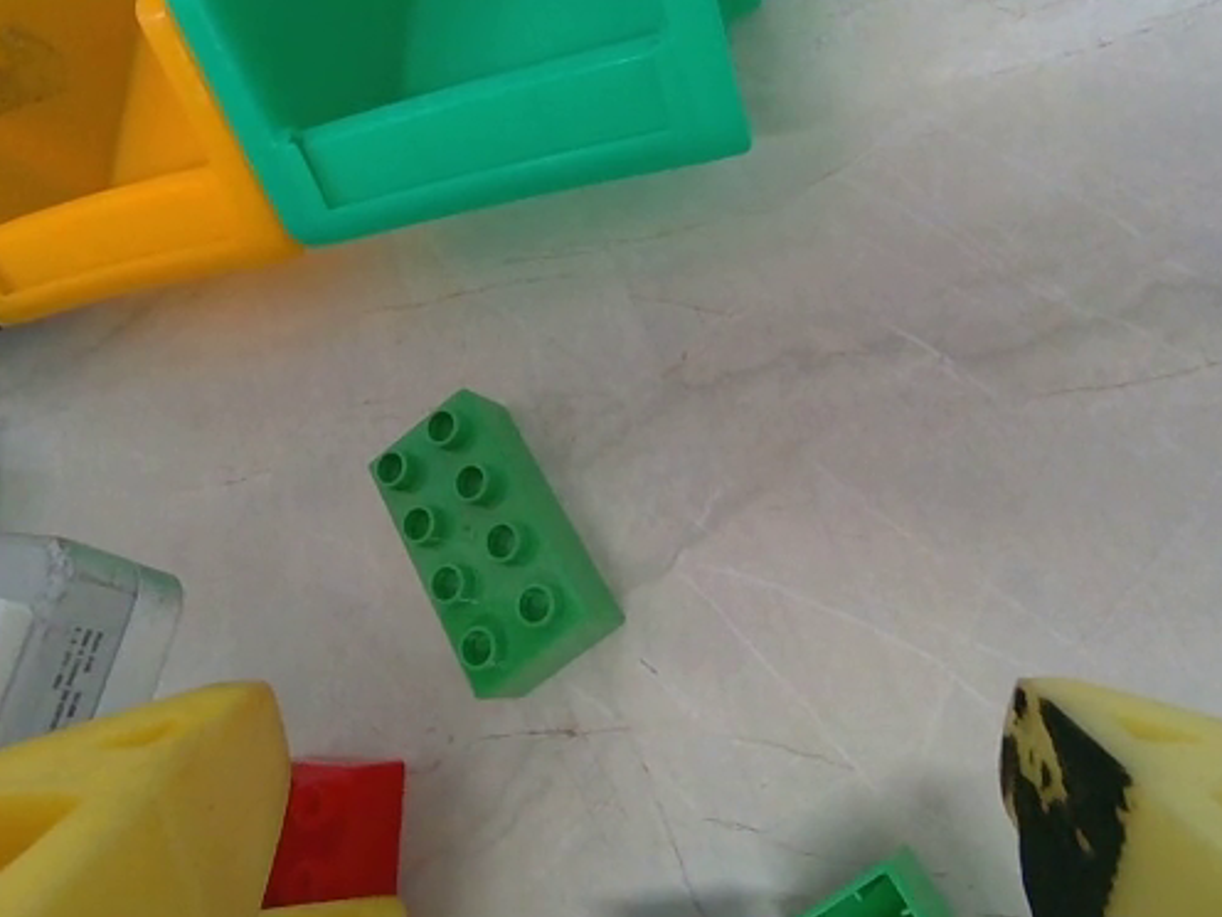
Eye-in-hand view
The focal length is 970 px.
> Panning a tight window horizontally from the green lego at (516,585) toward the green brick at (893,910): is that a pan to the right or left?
right
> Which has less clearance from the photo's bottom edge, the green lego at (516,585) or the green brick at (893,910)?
the green brick
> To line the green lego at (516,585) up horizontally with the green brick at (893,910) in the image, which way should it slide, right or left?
right
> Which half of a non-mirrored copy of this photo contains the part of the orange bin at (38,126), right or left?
left
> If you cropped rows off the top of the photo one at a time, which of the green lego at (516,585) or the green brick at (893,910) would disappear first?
the green lego
